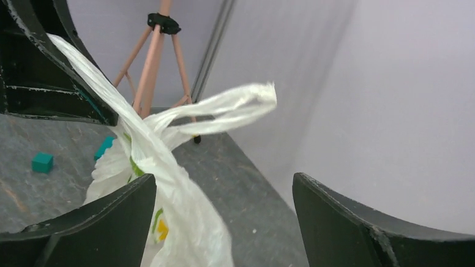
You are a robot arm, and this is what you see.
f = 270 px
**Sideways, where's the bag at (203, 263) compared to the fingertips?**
Close to 1.9 centimetres to the left.

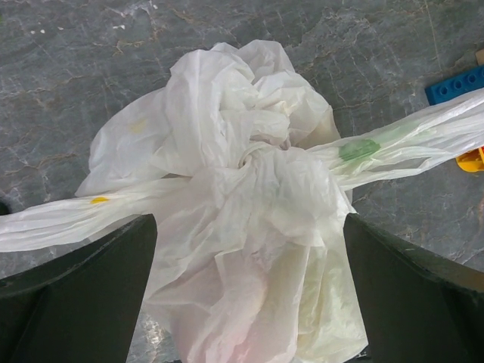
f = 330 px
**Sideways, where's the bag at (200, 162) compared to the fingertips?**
Close to 2.4 centimetres to the left.

